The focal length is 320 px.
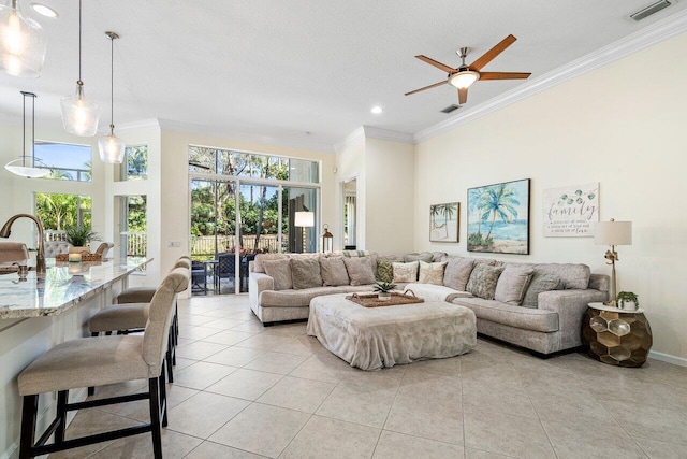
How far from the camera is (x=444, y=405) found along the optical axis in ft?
7.50

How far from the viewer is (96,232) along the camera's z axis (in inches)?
233

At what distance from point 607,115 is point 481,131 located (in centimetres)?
174

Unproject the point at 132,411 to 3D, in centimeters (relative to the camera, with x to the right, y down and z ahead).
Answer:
(-145, 125, 223)

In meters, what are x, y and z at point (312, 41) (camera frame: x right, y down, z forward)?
(-0.32, -1.95, 3.35)

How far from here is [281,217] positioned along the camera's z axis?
273 inches

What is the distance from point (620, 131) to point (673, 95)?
470 mm

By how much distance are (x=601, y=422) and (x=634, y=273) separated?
1.93 m

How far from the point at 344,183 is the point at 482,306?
431cm

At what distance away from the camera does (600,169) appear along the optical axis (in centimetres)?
357

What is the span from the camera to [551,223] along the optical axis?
4.02 m

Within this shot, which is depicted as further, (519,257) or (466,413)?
(519,257)

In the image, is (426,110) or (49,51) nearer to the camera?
(49,51)

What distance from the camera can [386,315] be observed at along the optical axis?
10.1 feet

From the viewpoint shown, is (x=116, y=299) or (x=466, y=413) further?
(x=116, y=299)

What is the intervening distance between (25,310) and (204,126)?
5.51m

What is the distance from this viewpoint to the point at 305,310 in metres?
4.47

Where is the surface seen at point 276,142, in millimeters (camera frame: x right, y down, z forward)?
(-1393, -1806, 6707)

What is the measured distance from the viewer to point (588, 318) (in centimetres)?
321

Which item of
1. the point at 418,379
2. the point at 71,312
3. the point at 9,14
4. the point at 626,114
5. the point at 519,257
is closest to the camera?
the point at 9,14

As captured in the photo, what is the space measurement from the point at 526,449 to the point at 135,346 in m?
2.22

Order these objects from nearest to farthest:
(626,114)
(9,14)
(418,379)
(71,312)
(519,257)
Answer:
(9,14) → (71,312) → (418,379) → (626,114) → (519,257)

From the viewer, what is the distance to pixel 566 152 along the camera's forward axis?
154 inches
